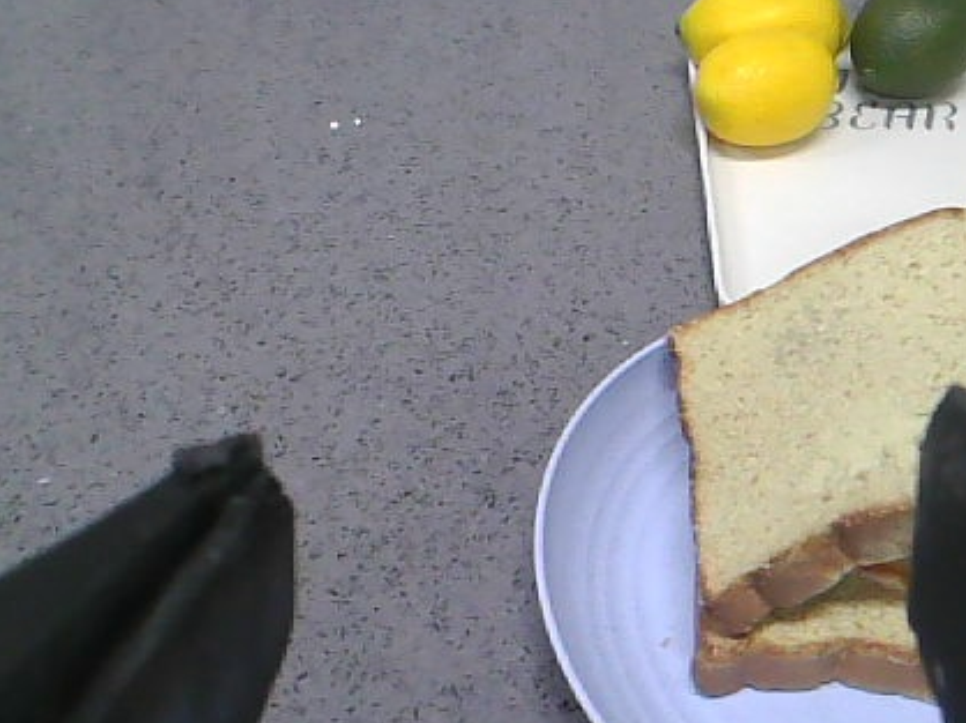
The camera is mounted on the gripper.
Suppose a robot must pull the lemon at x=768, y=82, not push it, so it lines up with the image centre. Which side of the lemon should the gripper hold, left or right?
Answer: left
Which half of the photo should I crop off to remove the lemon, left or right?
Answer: right
